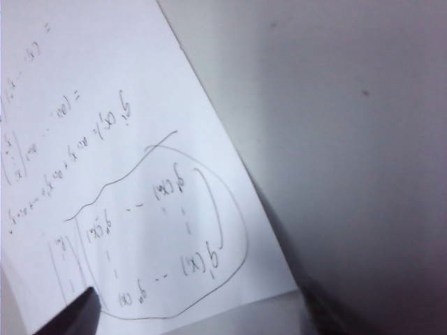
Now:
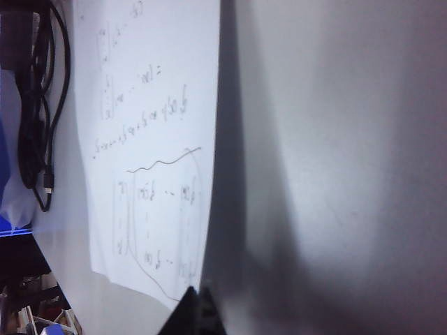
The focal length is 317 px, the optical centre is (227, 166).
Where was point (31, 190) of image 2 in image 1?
out of view
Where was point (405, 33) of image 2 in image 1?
out of view
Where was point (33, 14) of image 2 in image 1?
out of view
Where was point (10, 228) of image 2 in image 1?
out of view
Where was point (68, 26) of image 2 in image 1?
out of view
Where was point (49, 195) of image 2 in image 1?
out of view
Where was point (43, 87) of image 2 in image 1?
out of view
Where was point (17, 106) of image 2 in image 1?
out of view
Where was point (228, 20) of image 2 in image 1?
out of view
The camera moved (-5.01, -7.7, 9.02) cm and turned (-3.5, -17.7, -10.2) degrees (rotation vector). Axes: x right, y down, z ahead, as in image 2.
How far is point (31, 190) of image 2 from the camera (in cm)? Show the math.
In image 1: out of view, so can't triangulate
Depth by eye ~ 47.6 cm
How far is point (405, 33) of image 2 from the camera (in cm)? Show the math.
In image 1: out of view, so can't triangulate
Depth by eye ~ 6.9 cm
